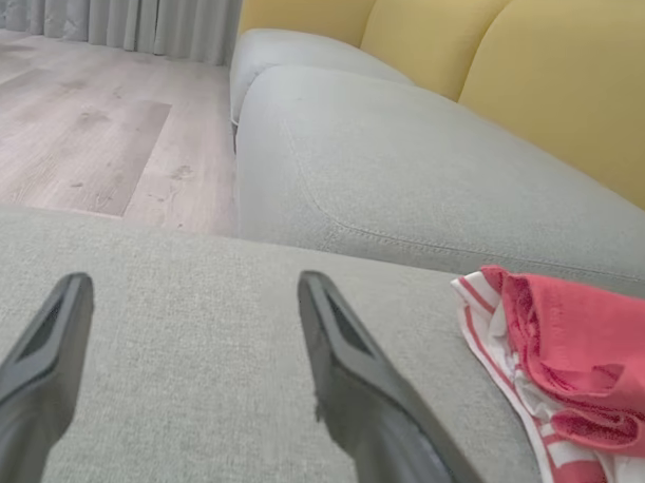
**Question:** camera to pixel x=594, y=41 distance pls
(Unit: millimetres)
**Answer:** 1147 millimetres.

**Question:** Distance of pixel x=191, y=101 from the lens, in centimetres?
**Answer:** 233.2 centimetres.

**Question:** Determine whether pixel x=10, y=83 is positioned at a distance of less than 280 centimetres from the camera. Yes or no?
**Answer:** Yes.

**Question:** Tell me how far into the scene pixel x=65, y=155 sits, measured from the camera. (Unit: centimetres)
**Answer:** 138.9 centimetres.

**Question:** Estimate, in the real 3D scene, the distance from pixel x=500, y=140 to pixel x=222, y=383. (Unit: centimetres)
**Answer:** 93.9 centimetres.

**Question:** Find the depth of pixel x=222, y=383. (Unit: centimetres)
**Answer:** 23.1 centimetres.

